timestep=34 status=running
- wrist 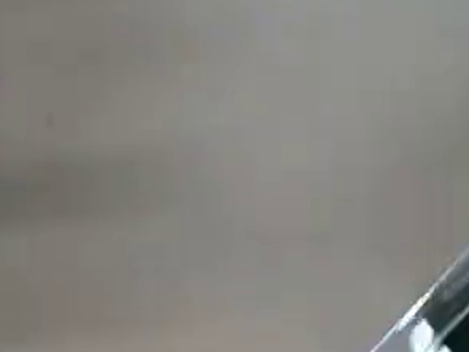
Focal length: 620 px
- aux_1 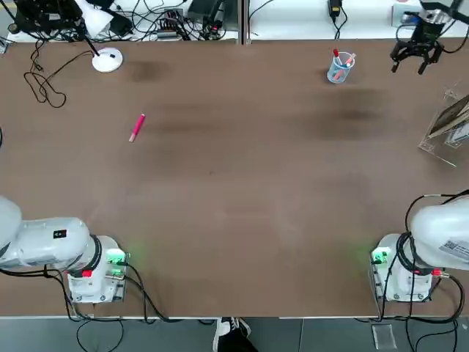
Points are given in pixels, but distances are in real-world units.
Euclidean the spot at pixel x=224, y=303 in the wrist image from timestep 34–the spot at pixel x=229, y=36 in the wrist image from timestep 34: 6.6 in.
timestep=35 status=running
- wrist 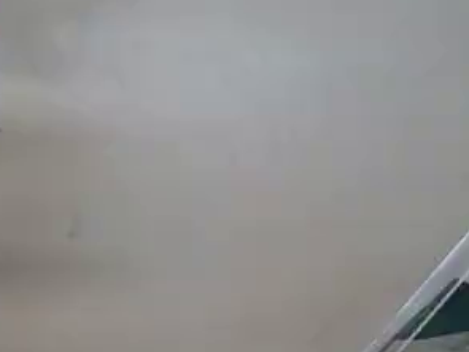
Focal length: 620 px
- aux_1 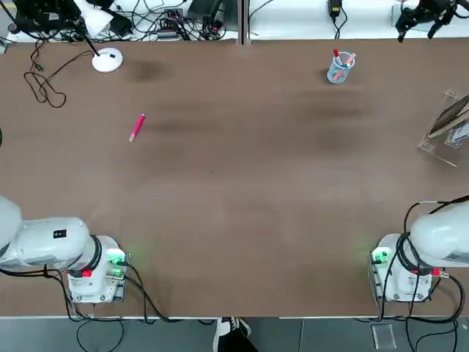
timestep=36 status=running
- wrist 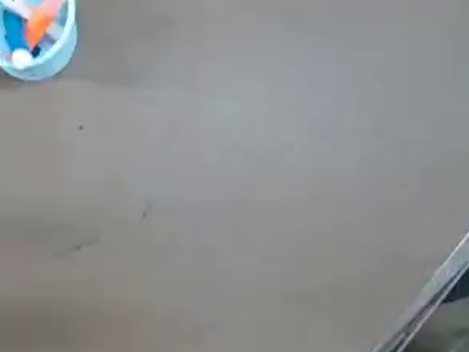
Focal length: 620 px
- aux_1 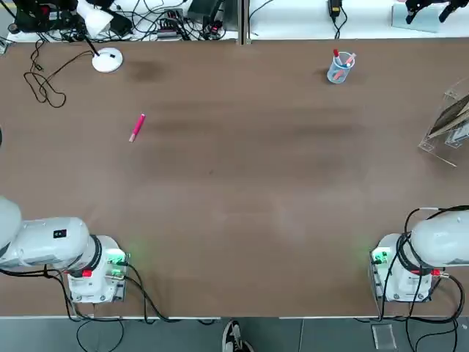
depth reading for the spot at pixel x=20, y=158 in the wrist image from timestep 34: 13.6 in.
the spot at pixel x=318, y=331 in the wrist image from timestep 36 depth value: 24.0 in.
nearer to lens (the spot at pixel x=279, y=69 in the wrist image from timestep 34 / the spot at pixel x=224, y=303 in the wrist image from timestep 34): The spot at pixel x=279, y=69 in the wrist image from timestep 34.
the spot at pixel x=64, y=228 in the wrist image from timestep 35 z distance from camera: 18.5 in.
